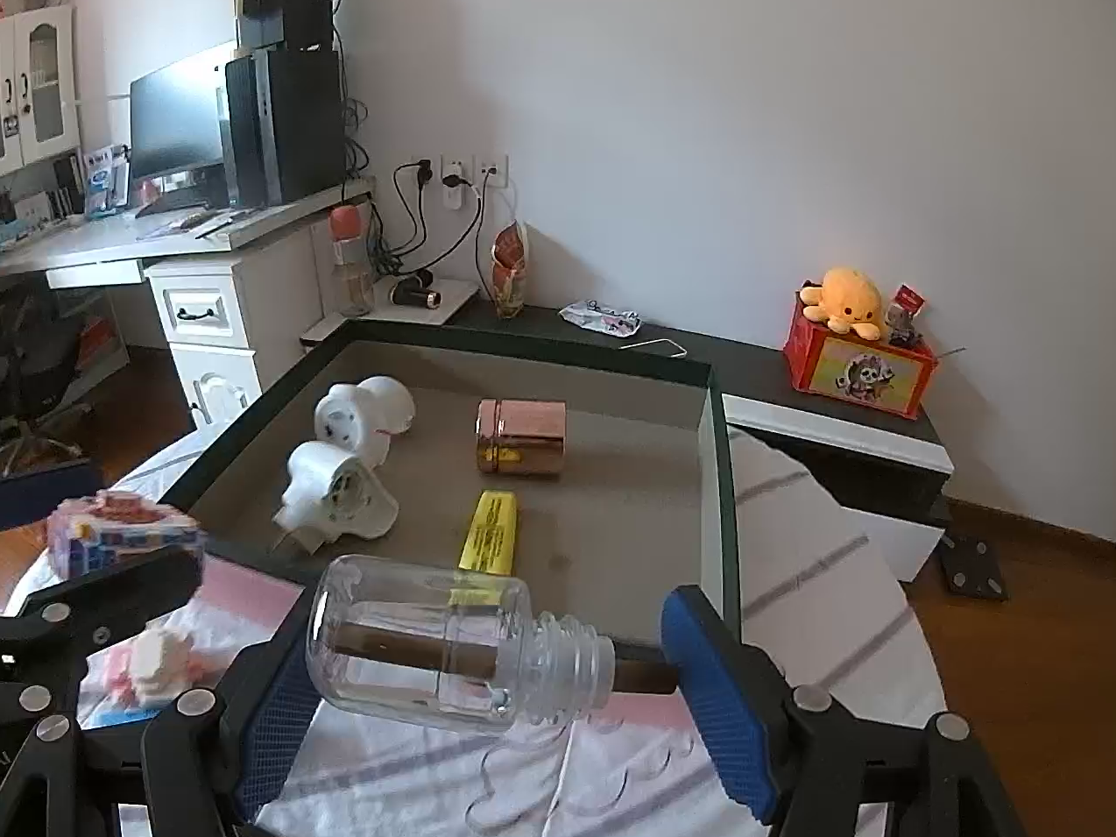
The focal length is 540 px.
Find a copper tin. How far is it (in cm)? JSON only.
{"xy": [521, 436], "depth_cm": 30.9}
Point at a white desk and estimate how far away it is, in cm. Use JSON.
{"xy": [194, 311], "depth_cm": 99.2}
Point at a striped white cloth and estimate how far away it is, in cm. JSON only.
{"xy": [597, 810], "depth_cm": 17.9}
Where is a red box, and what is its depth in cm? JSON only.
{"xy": [860, 368], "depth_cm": 95.1}
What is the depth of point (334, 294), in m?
1.191
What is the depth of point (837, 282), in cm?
91.4
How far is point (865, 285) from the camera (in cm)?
87.9
